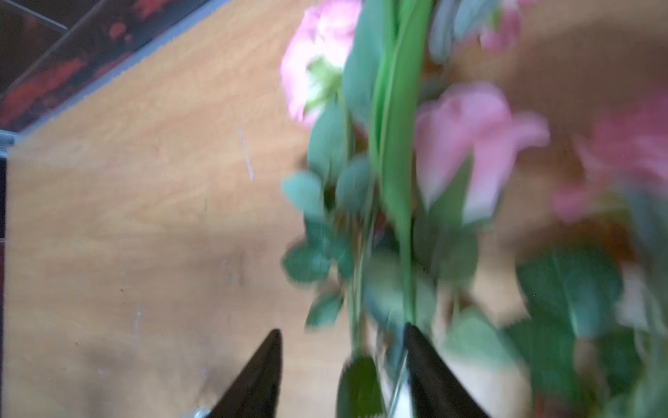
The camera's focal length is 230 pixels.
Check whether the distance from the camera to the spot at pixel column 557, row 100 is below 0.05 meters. No
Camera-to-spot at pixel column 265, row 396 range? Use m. Roughly 0.080 meters
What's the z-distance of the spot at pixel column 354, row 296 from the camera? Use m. Roughly 0.151 meters
